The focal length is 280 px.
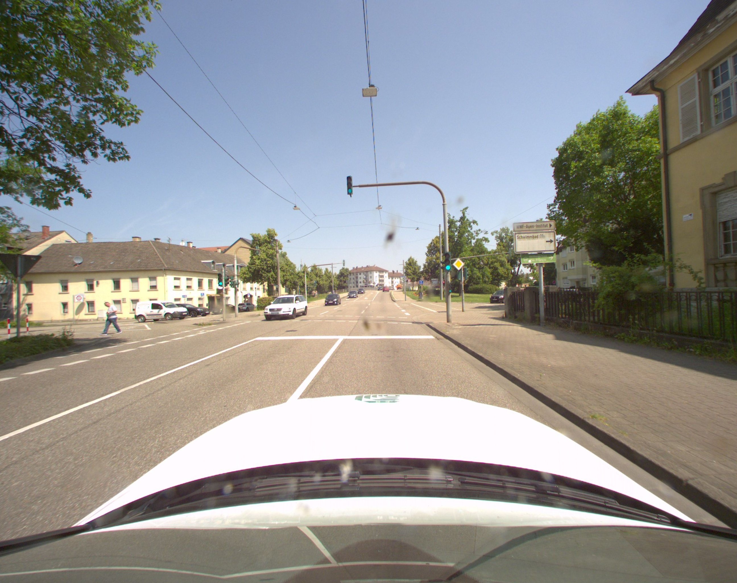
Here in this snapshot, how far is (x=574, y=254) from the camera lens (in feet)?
150

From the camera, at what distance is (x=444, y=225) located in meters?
12.6

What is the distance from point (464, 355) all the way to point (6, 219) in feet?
100

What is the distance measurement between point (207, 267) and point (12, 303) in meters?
23.5

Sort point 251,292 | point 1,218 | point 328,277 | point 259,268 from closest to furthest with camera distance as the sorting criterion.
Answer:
1. point 1,218
2. point 259,268
3. point 251,292
4. point 328,277

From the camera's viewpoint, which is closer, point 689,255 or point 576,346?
point 576,346

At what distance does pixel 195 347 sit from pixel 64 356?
11.6 feet

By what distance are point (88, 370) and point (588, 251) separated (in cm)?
2498

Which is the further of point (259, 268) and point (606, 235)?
point (259, 268)

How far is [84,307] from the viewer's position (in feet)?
120

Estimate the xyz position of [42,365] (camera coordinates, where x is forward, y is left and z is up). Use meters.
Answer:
(6.79, 8.15, -1.83)

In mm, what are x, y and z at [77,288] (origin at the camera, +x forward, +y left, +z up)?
(36725, 39446, 186)

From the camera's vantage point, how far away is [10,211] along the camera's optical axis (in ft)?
61.1

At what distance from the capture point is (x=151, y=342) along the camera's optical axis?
32.8 feet

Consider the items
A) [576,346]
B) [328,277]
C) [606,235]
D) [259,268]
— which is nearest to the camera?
[576,346]

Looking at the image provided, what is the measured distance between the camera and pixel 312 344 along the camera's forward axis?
8.21 m

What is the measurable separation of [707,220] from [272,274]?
131 feet

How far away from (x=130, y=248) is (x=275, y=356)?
46879 mm

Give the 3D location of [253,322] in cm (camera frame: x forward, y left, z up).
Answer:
(1609, 700, -186)

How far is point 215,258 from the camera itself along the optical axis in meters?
51.0

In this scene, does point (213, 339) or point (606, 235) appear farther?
point (606, 235)

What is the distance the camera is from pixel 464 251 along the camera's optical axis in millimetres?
51199

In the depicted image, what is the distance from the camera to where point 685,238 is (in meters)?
9.25
